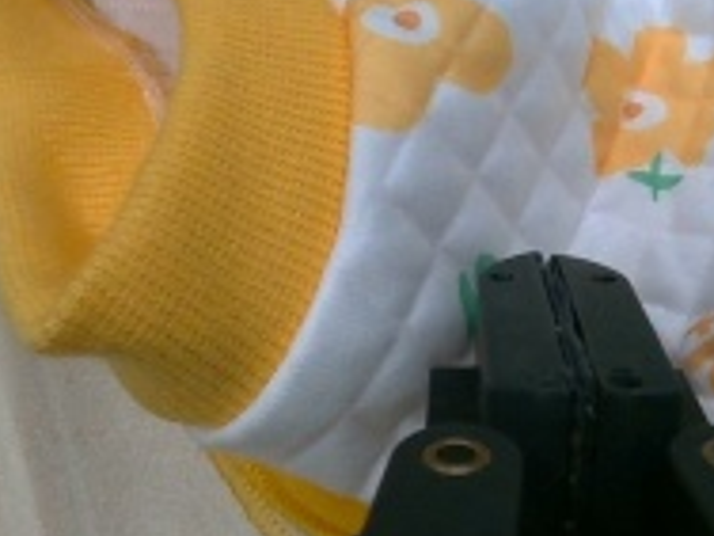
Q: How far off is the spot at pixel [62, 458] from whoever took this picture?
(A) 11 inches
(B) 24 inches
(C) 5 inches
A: (C)
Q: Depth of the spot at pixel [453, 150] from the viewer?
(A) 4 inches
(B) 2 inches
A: (A)
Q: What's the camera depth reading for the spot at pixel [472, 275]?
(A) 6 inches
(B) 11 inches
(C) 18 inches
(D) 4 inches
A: (D)
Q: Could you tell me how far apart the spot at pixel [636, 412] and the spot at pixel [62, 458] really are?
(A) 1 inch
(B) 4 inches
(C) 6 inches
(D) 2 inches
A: (B)
